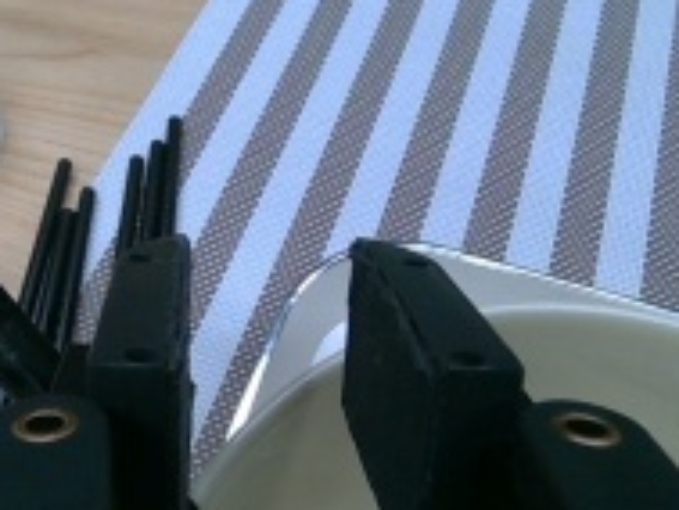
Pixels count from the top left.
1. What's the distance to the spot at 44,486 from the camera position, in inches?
2.3
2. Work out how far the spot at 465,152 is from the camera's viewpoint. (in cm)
23.9
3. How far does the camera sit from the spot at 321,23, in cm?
27.1
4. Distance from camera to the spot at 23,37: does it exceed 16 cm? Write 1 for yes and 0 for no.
1
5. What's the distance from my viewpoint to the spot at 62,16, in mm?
268
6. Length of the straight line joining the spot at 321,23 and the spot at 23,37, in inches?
4.1
